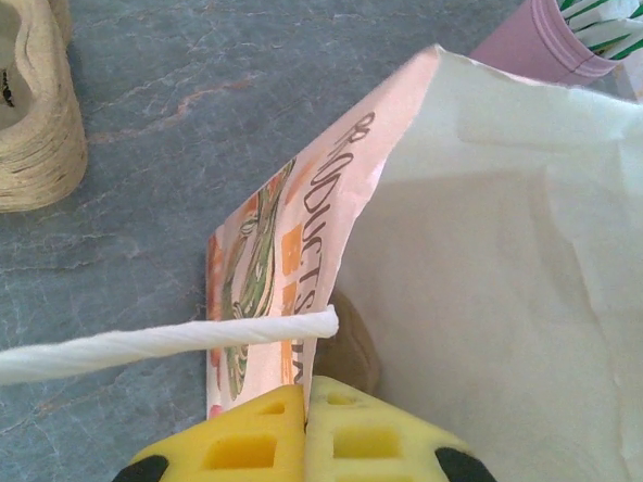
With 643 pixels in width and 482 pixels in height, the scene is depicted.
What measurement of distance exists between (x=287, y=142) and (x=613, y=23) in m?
0.28

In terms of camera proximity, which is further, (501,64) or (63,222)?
(501,64)

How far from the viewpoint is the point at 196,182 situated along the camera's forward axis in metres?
0.37

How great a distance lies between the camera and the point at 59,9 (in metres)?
0.28

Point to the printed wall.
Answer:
(292, 254)

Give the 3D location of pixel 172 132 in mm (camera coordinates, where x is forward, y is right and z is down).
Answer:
(372, -132, -95)

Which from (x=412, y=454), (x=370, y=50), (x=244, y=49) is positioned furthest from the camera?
(x=370, y=50)

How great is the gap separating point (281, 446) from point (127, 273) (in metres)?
0.30

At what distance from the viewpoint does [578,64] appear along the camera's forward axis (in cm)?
38.3

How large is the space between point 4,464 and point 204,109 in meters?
0.31

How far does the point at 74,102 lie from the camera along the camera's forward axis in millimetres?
249

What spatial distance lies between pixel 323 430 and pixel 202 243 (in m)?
0.31

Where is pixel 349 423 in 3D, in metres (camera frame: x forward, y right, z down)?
(0.071, 0.005, 0.030)

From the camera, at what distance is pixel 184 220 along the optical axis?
35.6 cm

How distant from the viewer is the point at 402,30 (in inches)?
20.43

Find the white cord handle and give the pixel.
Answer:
[151,345]

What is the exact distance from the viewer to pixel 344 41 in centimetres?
47.9

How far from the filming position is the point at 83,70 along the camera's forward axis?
357 millimetres

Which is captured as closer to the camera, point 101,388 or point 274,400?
point 274,400
